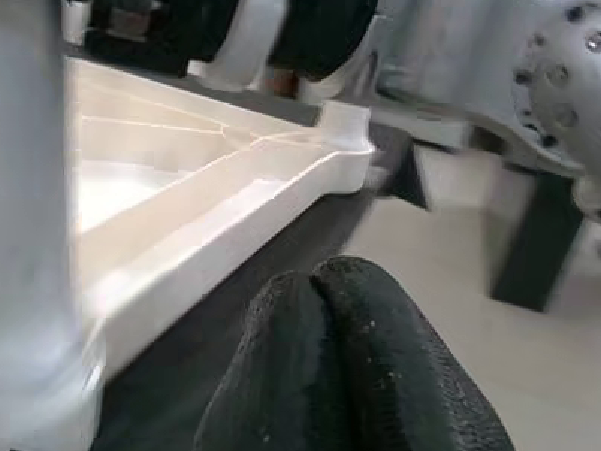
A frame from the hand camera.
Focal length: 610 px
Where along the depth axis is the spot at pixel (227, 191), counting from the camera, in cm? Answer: Approximately 37.3 cm.
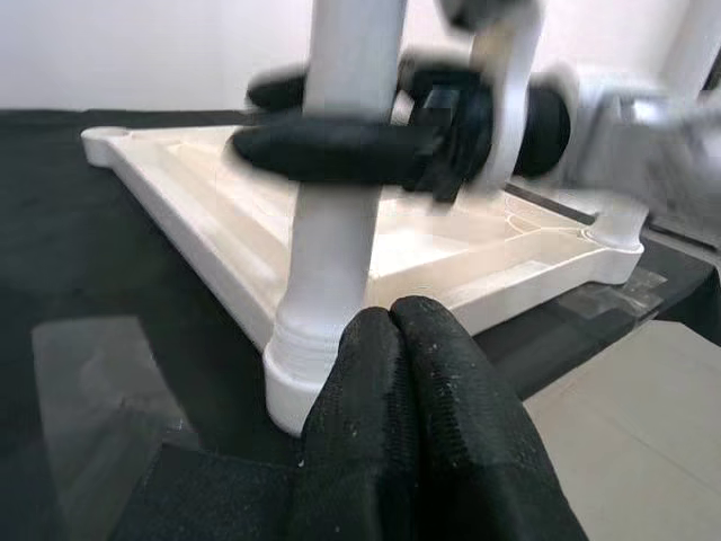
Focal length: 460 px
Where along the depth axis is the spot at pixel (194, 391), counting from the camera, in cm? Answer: Approximately 23.0 cm.
